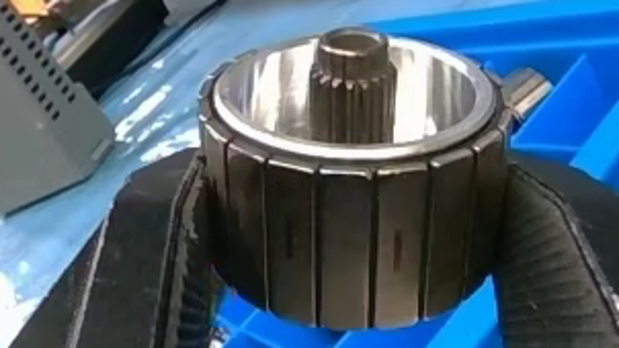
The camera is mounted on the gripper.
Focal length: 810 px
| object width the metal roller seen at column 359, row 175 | 1.2 inches. |
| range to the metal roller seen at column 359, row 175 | 3.0 inches. |
